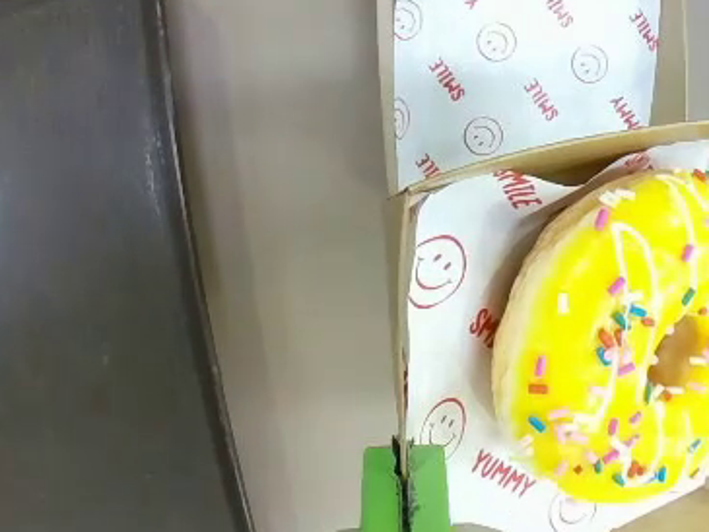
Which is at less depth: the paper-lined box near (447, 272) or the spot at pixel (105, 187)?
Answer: paper-lined box near (447, 272)
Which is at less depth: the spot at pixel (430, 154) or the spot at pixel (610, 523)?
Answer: spot at pixel (610, 523)
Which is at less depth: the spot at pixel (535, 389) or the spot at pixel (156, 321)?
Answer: spot at pixel (535, 389)
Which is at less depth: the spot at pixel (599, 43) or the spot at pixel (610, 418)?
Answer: spot at pixel (610, 418)
